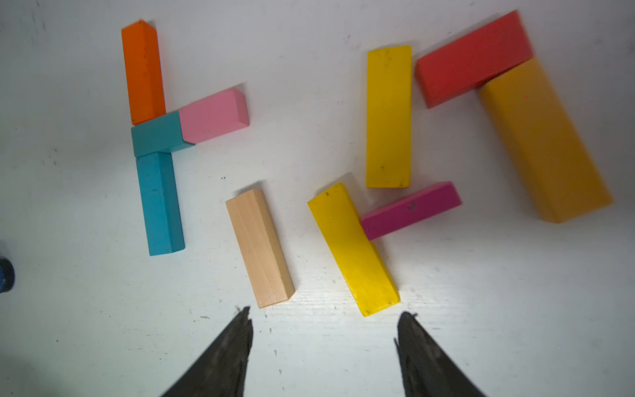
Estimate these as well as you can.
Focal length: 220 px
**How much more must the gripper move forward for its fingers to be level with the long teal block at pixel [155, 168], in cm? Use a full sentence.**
Along where the gripper points, the separation between its tips and the long teal block at pixel [155, 168] is 13.4 centimetres.

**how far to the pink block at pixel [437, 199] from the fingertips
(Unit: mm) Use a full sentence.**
Measured from the fingertips, the pink block at pixel [437, 199] is 95 millimetres away.

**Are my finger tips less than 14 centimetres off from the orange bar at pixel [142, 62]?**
Nope

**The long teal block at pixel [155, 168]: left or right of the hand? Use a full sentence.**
The lateral correction needed for the long teal block at pixel [155, 168] is to the left.

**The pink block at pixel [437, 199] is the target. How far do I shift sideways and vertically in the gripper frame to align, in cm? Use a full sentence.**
In the gripper frame, pointing the fingers straight at the pink block at pixel [437, 199] calls for a shift of 6.8 centimetres to the right and 2.6 centimetres up.

